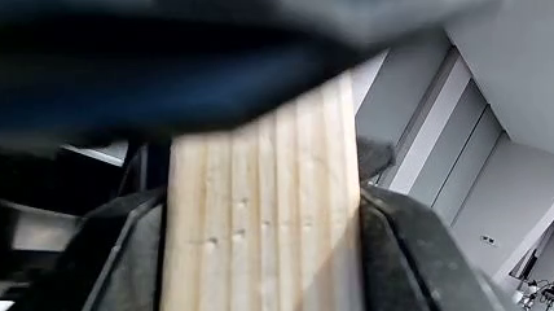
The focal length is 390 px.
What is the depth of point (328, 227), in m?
0.08
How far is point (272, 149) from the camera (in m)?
0.09
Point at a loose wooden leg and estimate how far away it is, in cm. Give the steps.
Location: (262, 145)
Endpoints: (165, 266), (357, 266)
Size in the image = 357 − 165 = 192 px
Real size ≈ 3.9 cm
Depth = focal length × real size ÷ size in the image = 390 × 3.9 ÷ 192 = 7.9 cm
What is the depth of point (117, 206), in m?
0.08
